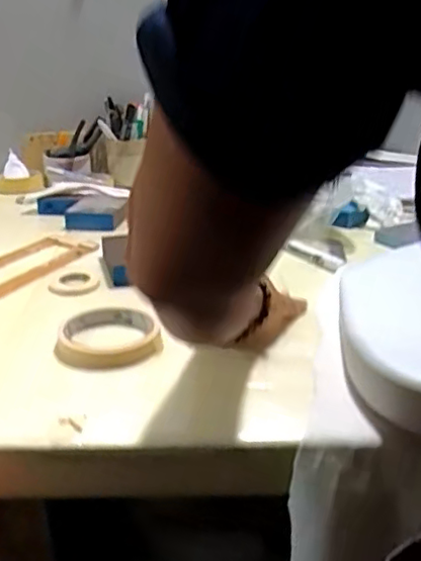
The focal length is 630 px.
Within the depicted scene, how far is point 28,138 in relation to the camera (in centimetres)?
110.9

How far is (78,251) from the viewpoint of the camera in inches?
30.02

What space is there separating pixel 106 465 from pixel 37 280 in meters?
0.299

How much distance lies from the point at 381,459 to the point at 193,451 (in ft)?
0.418

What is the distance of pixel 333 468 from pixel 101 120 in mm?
786

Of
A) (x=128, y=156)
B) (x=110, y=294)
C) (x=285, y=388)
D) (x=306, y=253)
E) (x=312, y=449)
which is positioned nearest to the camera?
(x=312, y=449)

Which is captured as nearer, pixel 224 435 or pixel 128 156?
pixel 224 435

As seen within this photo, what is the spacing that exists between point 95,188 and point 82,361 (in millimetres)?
473

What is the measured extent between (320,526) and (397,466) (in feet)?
0.225

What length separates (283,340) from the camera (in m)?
0.550

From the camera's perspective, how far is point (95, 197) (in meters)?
0.913

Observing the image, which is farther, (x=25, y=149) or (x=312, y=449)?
(x=25, y=149)

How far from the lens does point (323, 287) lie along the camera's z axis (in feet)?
2.319

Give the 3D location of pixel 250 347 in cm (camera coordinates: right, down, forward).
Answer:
(3.4, 5.8, 53.4)

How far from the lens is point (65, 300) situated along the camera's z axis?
646 mm

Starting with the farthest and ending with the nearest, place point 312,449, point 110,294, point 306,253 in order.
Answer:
1. point 306,253
2. point 110,294
3. point 312,449

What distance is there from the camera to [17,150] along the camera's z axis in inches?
42.66

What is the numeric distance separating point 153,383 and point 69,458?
0.347 ft

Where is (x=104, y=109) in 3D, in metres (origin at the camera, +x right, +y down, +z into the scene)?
(-0.182, -0.291, 1.079)

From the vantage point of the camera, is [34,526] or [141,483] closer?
[141,483]

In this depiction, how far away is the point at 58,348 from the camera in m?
0.531

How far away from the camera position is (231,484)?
0.428 metres

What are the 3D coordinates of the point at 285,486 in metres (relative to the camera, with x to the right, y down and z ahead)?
(0.052, 0.143, 0.429)
